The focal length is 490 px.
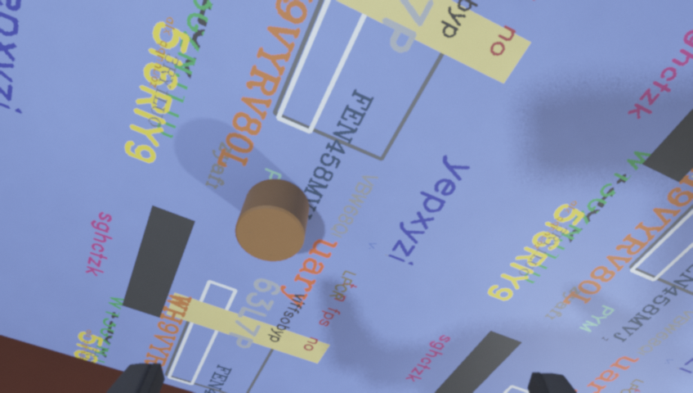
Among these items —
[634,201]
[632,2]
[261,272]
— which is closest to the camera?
[632,2]

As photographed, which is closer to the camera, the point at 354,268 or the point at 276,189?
the point at 276,189

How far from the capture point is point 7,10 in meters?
0.211

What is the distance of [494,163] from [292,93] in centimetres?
10.5

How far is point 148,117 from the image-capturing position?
0.237m

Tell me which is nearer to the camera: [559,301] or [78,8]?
[78,8]

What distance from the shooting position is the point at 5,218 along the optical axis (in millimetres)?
271

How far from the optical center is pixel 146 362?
1.094 feet

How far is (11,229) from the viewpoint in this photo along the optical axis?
0.275 meters

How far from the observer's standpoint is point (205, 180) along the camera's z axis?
0.255 metres

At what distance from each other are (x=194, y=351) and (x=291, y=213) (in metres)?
0.152

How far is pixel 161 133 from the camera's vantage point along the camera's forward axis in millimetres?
241

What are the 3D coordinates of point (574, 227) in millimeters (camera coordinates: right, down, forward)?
(122, 16, 264)

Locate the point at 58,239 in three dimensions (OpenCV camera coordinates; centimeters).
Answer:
(-16.3, 2.4, 27.8)

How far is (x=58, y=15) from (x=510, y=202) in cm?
22.9

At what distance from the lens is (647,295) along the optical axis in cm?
28.9

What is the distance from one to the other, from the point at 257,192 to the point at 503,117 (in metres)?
0.124

